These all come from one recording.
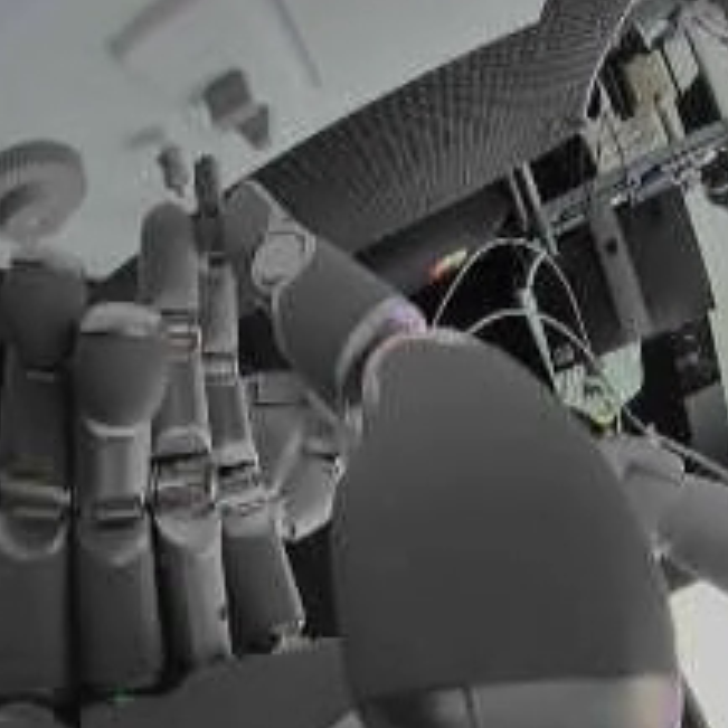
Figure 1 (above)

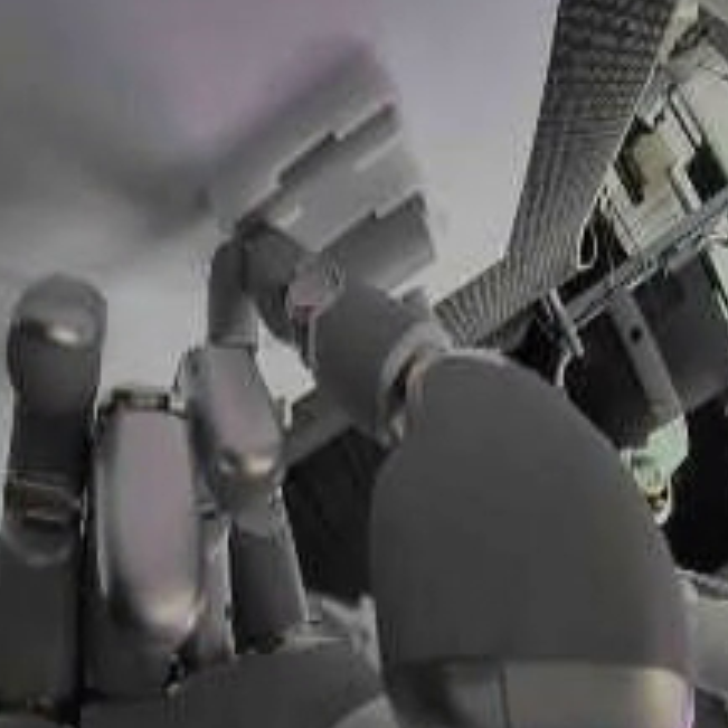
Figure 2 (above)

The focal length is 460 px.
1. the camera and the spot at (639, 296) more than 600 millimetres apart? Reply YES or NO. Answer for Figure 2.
YES
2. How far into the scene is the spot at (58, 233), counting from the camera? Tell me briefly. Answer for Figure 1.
Roughly 244 millimetres from the viewpoint.
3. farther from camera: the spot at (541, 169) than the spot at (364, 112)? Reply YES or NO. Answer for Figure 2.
YES
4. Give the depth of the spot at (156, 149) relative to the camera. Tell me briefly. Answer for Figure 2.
About 89 millimetres.
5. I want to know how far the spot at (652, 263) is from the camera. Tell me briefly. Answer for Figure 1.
Its depth is about 1189 millimetres.
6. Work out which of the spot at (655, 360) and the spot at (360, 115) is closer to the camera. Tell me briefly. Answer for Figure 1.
The nearer one is the spot at (360, 115).
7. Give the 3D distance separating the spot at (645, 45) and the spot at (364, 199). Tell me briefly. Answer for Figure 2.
I'd say 168 millimetres.
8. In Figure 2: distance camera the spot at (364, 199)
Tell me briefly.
Roughly 131 millimetres from the viewpoint.
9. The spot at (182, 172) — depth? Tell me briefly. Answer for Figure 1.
Somewhere near 214 millimetres.
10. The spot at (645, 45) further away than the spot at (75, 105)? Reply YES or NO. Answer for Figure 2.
YES
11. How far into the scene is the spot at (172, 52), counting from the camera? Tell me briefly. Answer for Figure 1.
Close to 168 millimetres.
